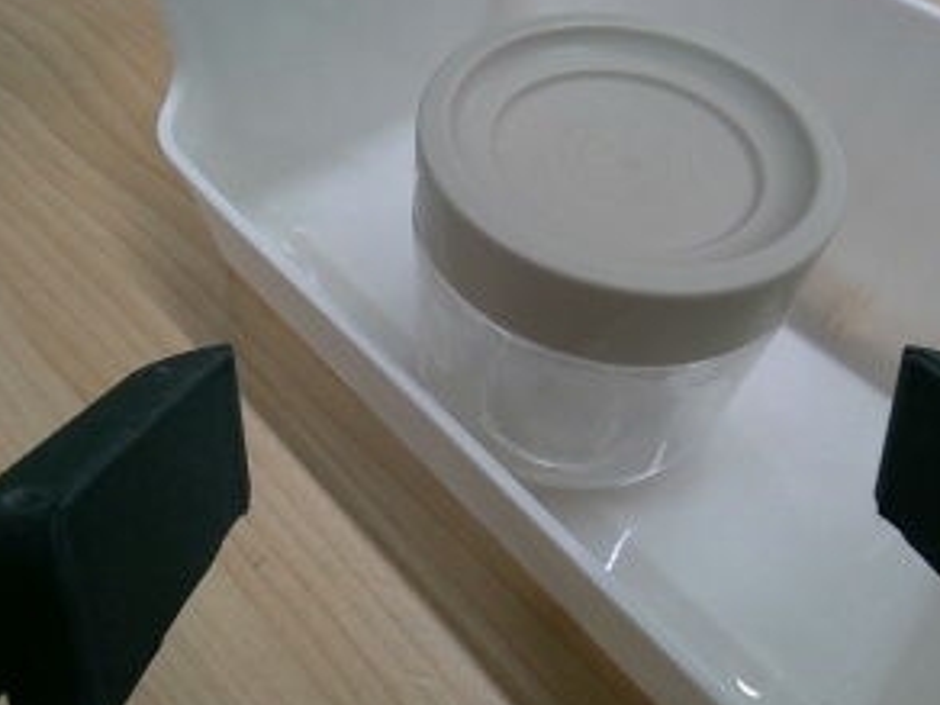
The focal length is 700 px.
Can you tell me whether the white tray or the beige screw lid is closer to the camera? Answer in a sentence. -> The beige screw lid sits closer.
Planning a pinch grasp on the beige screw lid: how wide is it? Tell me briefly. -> Somewhere near 0.070 meters.
